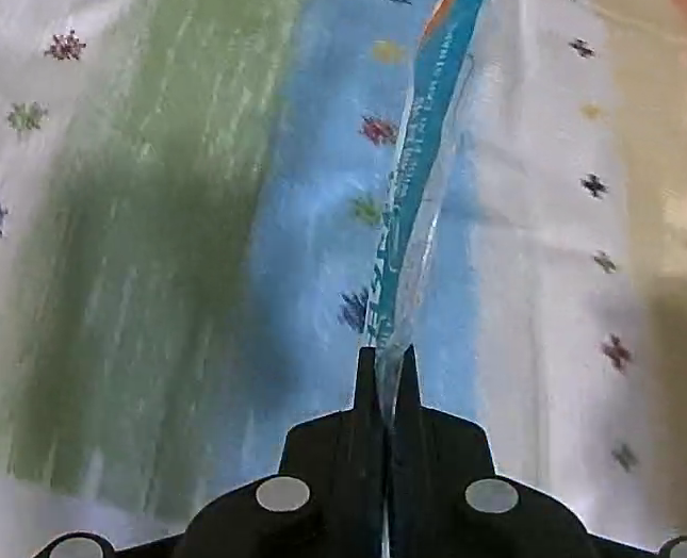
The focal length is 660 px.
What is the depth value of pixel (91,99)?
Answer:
0.322m
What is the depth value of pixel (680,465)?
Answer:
0.310m
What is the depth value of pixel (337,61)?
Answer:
0.380m
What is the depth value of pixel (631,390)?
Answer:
0.328m
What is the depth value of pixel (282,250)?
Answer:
0.315m
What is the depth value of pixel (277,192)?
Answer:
0.328m
